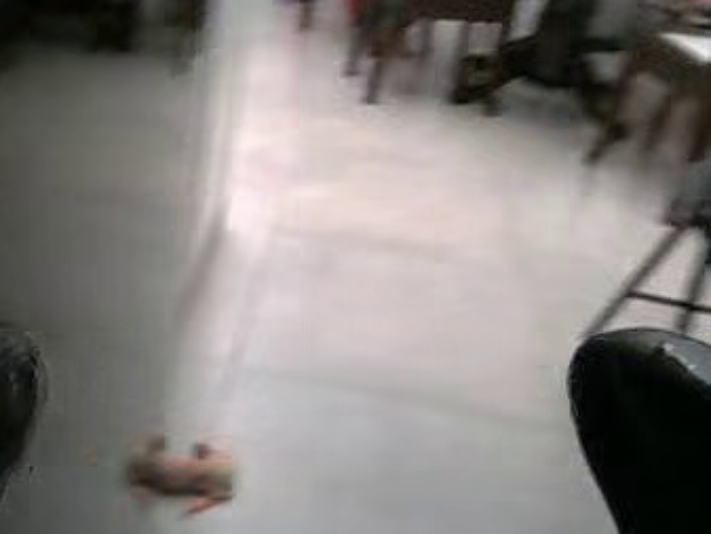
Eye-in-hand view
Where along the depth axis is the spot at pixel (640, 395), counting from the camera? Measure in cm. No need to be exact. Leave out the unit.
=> 9
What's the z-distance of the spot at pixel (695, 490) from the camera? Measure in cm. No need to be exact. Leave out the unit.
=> 9
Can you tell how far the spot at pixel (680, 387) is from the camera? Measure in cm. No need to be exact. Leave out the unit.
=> 9
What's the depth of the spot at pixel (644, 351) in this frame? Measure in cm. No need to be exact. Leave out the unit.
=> 9
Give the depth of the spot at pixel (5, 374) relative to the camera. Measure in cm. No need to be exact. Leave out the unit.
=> 9
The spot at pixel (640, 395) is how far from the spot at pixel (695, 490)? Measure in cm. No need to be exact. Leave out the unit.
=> 1
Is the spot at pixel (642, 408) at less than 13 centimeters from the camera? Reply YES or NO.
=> YES
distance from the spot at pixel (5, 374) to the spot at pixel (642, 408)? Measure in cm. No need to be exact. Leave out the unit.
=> 7
